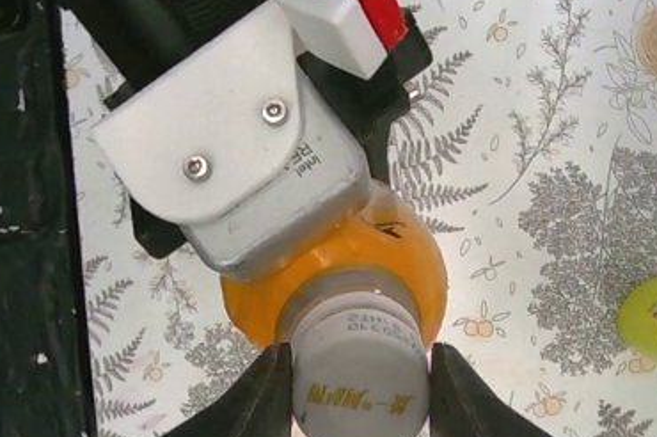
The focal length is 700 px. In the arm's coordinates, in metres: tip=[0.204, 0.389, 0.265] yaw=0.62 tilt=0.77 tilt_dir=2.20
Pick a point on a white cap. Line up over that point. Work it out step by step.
White cap: at (359, 400)
Where the gripper would land: (363, 360)
Gap right in the image ≈ 0.000 m
Gap up in the image ≈ -0.007 m
Image right, in the arm's axes = (cos(yaw), sin(yaw)) = (cos(0.62), sin(0.62)) = (0.814, 0.581)
Image up, in the arm's axes = (-sin(yaw), cos(yaw)) = (-0.581, 0.814)
Move = gap right × image right + gap up × image up = 0.000 × (0.814, 0.581) + (-0.007) × (-0.581, 0.814) = (0.004, -0.006) m
Target = tip + move = (0.204, 0.389) + (0.004, -0.006) = (0.208, 0.383) m
Length of the move = √(0.004² + (-0.006)²) = 0.007 m
Lined up before the move (within 0.02 m)? 0.007 < 0.02, so yes
